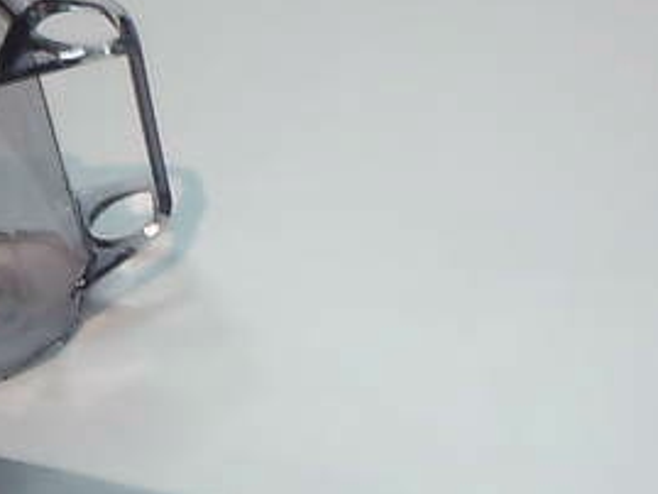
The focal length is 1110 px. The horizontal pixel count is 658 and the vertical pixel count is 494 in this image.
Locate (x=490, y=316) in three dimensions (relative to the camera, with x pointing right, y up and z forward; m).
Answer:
(0.048, -0.021, 0.330)

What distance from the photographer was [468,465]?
0.30m

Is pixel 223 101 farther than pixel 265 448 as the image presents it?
Yes

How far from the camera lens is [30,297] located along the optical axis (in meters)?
0.32

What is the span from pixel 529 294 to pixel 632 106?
0.289ft

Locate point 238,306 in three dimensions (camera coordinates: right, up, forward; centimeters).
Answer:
(-2.8, -1.9, 34.3)

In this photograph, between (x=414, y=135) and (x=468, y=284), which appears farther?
(x=414, y=135)

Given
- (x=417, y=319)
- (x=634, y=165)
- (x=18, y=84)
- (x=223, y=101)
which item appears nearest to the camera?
(x=18, y=84)

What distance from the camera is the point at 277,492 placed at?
301 millimetres

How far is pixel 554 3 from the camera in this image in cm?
41.7

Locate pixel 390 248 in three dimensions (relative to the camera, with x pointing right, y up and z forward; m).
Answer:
(0.019, 0.000, 0.351)

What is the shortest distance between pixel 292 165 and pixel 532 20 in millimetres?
109

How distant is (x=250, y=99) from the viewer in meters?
0.40

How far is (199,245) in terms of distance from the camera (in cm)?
36.1

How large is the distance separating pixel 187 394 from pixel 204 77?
0.452 ft

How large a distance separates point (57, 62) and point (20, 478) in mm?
108

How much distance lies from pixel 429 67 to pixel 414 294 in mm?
103

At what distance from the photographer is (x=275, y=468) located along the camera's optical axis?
306 mm

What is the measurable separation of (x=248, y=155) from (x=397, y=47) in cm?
7.3

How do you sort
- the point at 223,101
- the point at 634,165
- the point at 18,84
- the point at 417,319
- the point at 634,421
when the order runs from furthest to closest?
the point at 223,101 → the point at 634,165 → the point at 417,319 → the point at 634,421 → the point at 18,84

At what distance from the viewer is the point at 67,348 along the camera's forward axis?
34.0cm

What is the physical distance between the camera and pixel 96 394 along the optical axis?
0.33 m
